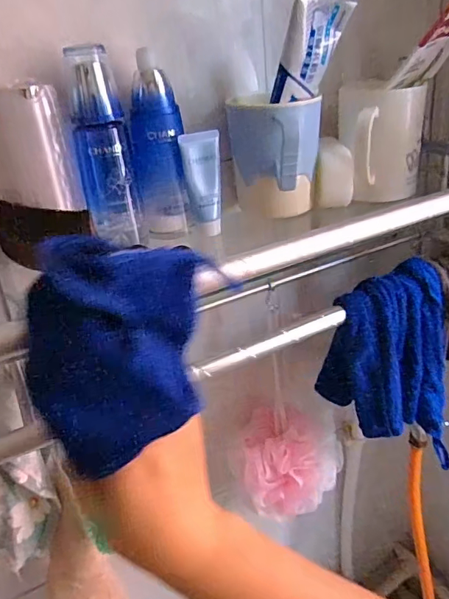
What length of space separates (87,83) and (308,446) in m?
0.426

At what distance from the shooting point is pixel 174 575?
24.6cm

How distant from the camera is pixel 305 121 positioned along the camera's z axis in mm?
435

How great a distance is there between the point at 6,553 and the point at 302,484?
306 millimetres

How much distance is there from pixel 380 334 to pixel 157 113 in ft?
0.920

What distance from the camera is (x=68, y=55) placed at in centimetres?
36.3

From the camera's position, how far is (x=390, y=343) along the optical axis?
455 mm

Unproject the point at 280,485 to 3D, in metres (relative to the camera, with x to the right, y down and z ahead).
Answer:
(0.062, 0.208, 0.539)

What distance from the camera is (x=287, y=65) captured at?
0.389 m

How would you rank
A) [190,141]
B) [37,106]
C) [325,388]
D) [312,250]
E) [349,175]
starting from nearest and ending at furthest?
[312,250] → [37,106] → [190,141] → [349,175] → [325,388]

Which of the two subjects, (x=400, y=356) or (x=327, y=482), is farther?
(x=327, y=482)

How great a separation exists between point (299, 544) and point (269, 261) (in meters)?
0.636

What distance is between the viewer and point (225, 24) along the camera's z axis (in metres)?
0.439

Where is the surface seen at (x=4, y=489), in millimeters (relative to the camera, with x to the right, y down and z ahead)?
(-196, 168, 428)

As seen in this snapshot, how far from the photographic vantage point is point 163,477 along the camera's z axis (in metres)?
0.242

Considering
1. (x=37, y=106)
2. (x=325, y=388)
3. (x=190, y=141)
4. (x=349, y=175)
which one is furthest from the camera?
(x=325, y=388)

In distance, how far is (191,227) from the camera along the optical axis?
1.466 ft

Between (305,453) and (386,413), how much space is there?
0.373ft

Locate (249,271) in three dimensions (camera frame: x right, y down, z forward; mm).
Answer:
(16, -18, 305)

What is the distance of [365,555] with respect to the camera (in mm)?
893

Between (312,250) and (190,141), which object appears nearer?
(312,250)

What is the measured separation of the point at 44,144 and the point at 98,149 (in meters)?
0.041
